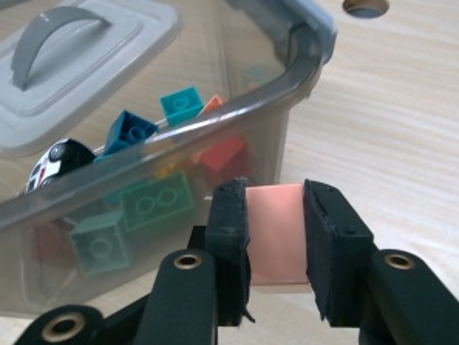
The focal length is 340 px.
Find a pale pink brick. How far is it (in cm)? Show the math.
Location: (274, 232)
Edge pixels: (275, 186), (278, 284)
Apparent span = √((278 - 275)² + (284 - 186)²) = 98 px
Real span ≈ 3.4 cm
Depth = focal length · real span / apparent span = 340 · 3.4 / 98 = 11.8 cm
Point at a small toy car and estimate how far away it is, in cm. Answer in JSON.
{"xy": [56, 164], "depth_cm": 23.2}
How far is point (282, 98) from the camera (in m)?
0.129
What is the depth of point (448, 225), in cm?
22.9
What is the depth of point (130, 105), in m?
0.323
